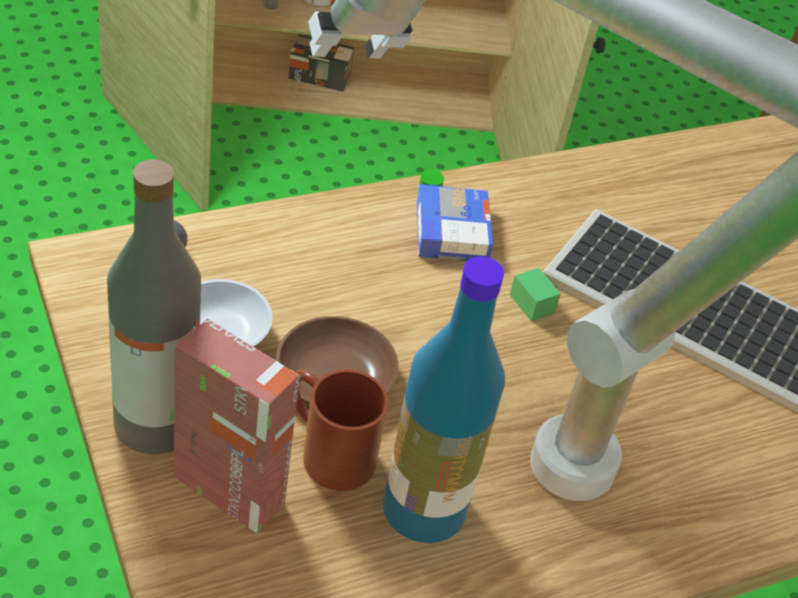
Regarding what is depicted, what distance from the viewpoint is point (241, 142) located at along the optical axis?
259.0cm

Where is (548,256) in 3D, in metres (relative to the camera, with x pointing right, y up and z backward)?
(0.163, 0.046, -1.403)

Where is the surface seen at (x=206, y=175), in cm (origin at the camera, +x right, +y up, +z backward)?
(-35.5, 22.8, -237.5)

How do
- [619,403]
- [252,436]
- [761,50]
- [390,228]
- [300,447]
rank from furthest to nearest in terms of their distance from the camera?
1. [390,228]
2. [300,447]
3. [619,403]
4. [252,436]
5. [761,50]

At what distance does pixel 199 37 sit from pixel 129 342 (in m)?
1.226

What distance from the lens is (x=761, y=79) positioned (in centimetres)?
83.0

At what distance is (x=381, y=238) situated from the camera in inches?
54.67

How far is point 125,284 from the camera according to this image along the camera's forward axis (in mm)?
1017

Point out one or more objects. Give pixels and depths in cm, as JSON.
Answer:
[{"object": "box", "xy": [233, 423], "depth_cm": 103.0}, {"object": "bottle", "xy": [447, 414], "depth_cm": 99.9}]

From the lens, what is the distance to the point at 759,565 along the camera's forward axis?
45.50 inches

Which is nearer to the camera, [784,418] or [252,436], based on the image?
[252,436]

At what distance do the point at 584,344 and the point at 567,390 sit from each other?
0.216m

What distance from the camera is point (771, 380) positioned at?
1296mm

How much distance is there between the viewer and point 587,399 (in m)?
1.106

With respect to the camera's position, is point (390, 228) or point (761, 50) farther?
point (390, 228)

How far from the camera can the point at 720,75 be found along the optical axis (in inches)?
33.66

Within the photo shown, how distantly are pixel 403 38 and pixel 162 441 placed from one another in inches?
16.90

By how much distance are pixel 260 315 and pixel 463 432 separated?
0.328 m
